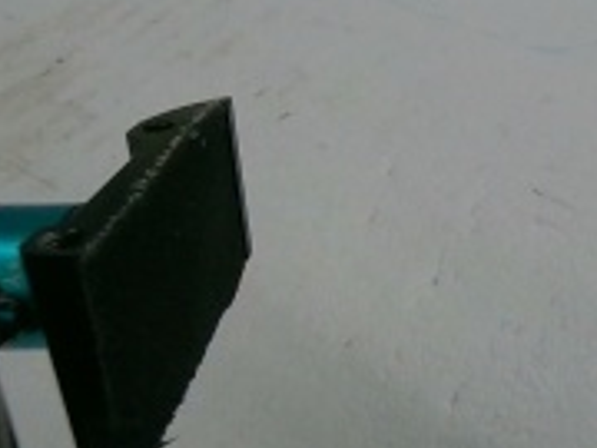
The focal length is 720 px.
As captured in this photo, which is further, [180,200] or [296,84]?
[296,84]

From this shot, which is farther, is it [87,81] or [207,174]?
[87,81]

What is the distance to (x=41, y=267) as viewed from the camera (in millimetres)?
76

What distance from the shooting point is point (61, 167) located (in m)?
0.23

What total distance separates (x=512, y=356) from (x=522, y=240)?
36 mm

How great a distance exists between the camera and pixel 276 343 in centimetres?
18.0

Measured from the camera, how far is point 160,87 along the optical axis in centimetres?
25.1

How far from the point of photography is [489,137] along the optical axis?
0.22m

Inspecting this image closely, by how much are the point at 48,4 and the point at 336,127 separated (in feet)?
0.44

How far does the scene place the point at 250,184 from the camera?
0.22 metres

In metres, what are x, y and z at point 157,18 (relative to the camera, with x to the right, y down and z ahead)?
(-0.051, -0.077, 0.281)

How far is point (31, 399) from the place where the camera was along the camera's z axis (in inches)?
7.04

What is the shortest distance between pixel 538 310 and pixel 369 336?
0.04 metres

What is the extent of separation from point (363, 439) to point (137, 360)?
89mm

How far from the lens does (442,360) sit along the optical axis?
170 millimetres

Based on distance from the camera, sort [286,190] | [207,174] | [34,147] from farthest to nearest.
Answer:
[34,147] > [286,190] > [207,174]

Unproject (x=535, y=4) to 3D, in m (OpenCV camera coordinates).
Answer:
(0.091, -0.085, 0.264)

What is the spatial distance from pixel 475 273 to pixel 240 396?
2.56 inches

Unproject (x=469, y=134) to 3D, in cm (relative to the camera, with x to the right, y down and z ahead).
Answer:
(5.3, -2.8, 22.0)

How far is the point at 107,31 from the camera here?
27.8 cm

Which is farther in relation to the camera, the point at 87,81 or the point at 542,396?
the point at 87,81

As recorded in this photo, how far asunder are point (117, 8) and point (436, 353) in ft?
0.62

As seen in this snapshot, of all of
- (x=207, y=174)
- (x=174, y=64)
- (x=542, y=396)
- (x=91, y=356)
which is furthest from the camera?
(x=174, y=64)
